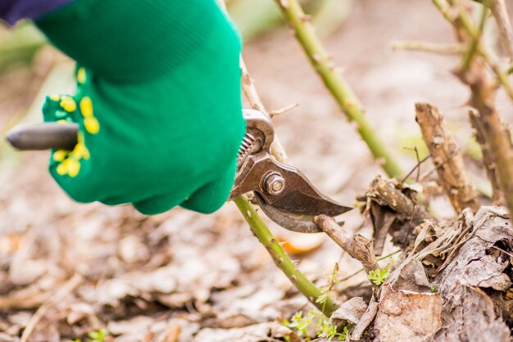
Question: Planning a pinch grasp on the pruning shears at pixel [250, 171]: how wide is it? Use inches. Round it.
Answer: 2 in

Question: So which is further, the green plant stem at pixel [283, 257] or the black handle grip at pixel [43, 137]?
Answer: The green plant stem

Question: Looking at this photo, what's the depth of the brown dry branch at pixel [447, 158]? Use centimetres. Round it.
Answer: 57 cm

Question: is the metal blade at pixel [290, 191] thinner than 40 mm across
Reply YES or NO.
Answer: YES

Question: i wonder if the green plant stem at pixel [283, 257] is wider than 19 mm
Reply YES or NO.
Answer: NO

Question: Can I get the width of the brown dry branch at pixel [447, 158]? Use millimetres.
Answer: 19 mm

